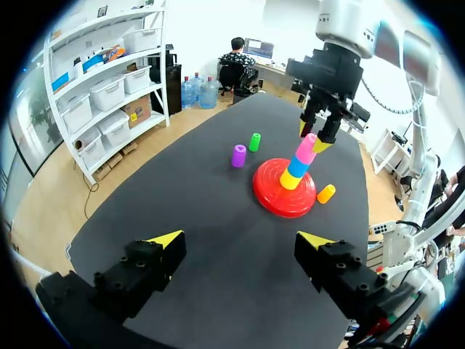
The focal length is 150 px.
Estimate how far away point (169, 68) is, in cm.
126.3
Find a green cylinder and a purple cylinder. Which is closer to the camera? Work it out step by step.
Green cylinder: at (254, 145), depth ≈ 44.6 cm
Purple cylinder: at (237, 160), depth ≈ 39.4 cm
Depths: 39.4 < 44.6
Answer: purple cylinder
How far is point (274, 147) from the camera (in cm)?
50.1
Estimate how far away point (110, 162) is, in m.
1.081
